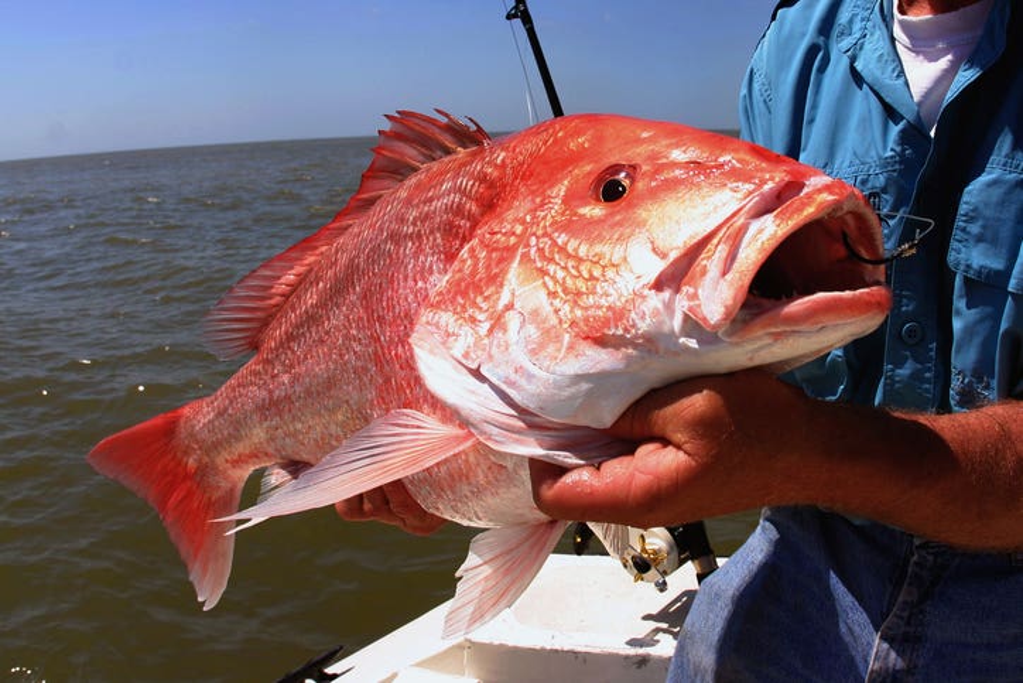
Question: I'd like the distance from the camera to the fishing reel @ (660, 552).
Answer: Approximately 99.8 cm.

